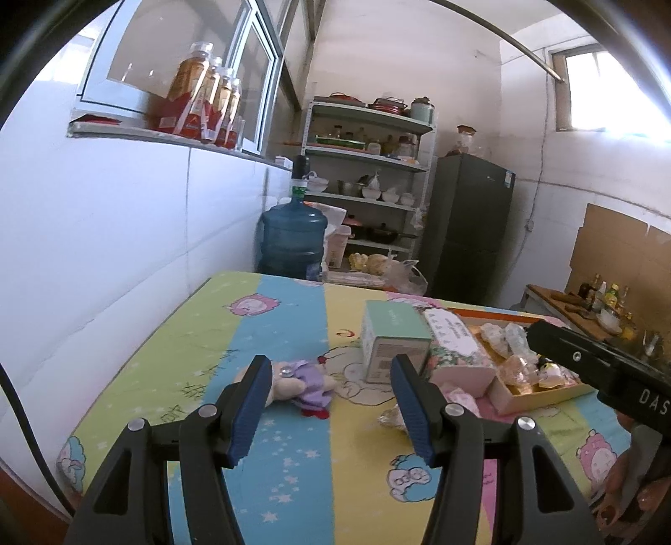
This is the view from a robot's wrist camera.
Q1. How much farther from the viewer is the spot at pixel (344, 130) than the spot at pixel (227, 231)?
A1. Approx. 1.29 metres.

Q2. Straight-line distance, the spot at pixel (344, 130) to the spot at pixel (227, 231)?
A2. Approx. 1.83 metres.

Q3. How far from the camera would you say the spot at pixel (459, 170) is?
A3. Approx. 1.59 metres.

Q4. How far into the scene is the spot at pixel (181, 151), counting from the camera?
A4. Approx. 0.31 metres.

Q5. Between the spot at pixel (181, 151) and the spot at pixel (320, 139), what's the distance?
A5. Approx. 1.66 metres.

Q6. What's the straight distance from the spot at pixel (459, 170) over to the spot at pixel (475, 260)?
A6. Approx. 0.74 metres.

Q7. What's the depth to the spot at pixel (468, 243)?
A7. Approx. 1.81 metres.

